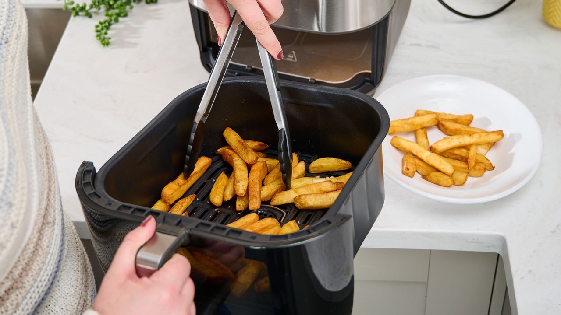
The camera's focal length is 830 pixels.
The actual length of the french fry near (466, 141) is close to 0.10 m.
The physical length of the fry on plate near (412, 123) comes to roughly 0.07 m.
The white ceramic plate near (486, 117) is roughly 0.26 m across.
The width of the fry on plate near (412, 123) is 0.02 m.
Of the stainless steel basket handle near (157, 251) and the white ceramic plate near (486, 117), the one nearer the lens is the stainless steel basket handle.
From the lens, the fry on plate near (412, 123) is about 1.22 m away.
